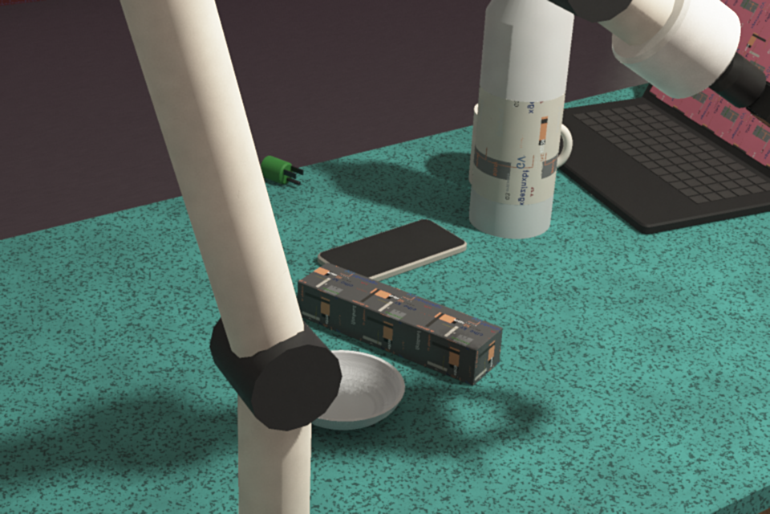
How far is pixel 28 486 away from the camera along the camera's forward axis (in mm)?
1036

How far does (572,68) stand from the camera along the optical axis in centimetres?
392.8

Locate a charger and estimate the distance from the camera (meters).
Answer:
(280,170), 1.502 meters

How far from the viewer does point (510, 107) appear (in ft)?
4.46

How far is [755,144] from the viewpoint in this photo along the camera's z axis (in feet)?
5.21

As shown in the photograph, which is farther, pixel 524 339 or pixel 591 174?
pixel 591 174

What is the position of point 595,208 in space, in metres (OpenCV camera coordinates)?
(0.233, -0.054, 1.499)

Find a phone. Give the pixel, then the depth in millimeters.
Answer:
(395,250), 1376 millimeters

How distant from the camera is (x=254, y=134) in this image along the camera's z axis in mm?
3418

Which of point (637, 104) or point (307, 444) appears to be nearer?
point (307, 444)

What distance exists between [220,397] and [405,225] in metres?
0.35

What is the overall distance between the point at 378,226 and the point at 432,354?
0.904 feet

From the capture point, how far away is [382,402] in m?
1.14

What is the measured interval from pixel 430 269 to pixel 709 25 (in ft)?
1.69

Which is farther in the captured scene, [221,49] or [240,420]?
[240,420]

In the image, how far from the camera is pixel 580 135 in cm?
164.5

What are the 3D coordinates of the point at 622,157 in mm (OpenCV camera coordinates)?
(279, -118, 1594)

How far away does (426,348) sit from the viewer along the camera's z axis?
119.5 cm

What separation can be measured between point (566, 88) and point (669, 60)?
291.4 cm
